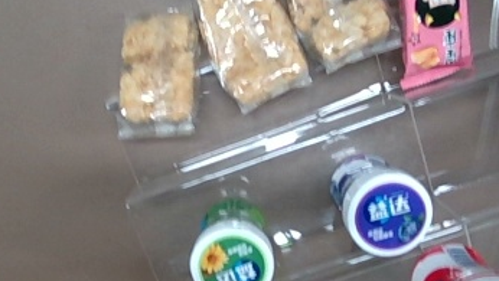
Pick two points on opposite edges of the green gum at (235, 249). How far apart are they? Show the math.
Real span ≈ 5.2 cm
Edge pixels: (192, 249), (271, 249)
Span in the image = 271 - 192 = 79 px
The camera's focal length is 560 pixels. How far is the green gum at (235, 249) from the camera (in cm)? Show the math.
Distance from the camera = focal length * real span / span in the image = 560 * 5.2 / 79 = 36.9 cm
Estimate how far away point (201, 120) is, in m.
0.513
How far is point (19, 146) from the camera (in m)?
0.528
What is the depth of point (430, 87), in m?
0.442
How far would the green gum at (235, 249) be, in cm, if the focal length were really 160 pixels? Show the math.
Distance from the camera = focal length * real span / span in the image = 160 * 5.2 / 79 = 10.5 cm
